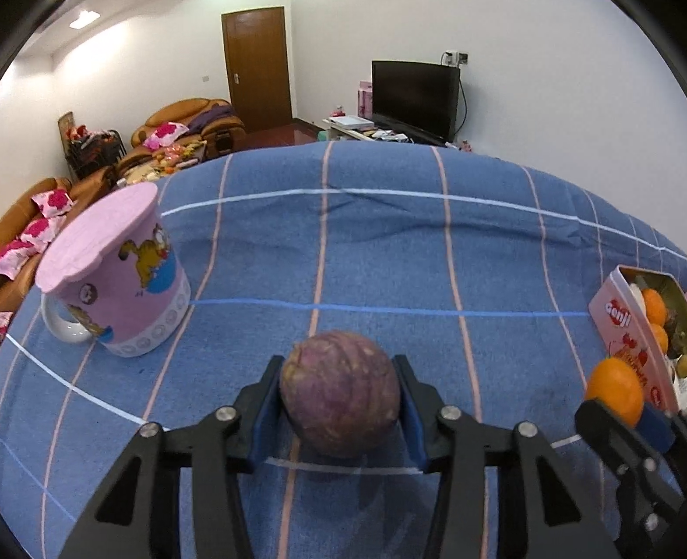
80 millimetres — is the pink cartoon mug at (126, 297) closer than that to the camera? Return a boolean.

False

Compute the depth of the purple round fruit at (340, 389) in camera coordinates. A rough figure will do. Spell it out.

Seventy-eight millimetres

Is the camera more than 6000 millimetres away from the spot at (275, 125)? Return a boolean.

False

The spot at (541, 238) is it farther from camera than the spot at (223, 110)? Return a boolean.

False

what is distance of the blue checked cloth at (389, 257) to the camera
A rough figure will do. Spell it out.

One hundred eighty-four millimetres

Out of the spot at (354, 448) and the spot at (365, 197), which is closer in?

The spot at (354, 448)

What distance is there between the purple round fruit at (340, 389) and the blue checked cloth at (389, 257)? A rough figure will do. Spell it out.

One hundred twenty-one millimetres

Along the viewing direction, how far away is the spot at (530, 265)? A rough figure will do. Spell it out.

One hundred seventy-seven millimetres

